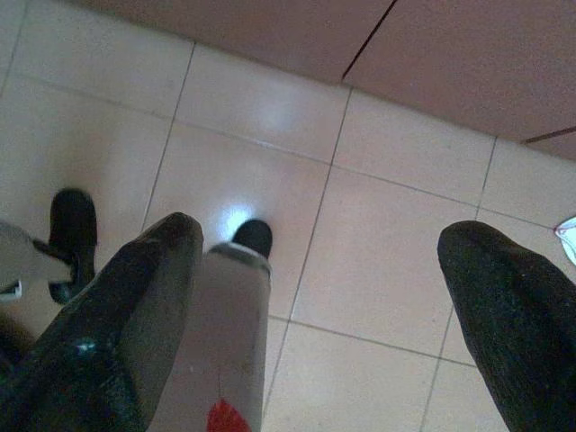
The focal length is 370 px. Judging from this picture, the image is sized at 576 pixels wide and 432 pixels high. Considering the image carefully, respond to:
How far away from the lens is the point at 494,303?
0.241 feet

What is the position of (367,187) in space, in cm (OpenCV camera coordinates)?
(14.9, -4.0, 67.6)

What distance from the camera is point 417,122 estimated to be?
679 millimetres

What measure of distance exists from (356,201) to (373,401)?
1.257ft

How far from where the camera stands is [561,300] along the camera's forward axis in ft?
0.20

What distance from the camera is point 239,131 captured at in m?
0.65

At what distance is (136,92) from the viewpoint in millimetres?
630

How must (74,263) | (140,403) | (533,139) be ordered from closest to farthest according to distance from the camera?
(140,403) < (74,263) < (533,139)

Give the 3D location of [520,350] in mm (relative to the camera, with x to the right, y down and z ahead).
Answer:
(43, 26, 66)

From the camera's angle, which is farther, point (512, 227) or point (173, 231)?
point (512, 227)

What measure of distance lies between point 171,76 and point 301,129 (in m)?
0.25

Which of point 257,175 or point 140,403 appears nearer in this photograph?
point 140,403

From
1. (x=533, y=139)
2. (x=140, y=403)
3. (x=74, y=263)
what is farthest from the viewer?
(x=533, y=139)

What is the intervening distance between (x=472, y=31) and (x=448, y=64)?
7.4cm

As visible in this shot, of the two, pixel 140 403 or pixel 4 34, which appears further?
pixel 4 34

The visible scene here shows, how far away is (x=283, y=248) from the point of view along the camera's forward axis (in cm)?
65.9

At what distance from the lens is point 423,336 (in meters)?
0.68

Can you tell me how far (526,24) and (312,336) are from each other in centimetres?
56.1

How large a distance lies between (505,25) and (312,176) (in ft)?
1.18

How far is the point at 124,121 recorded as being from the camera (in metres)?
0.63

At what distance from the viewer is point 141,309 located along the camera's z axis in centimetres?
6.3

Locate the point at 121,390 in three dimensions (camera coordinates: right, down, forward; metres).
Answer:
(-0.027, 0.030, 0.059)

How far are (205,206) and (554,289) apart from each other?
61.4 cm
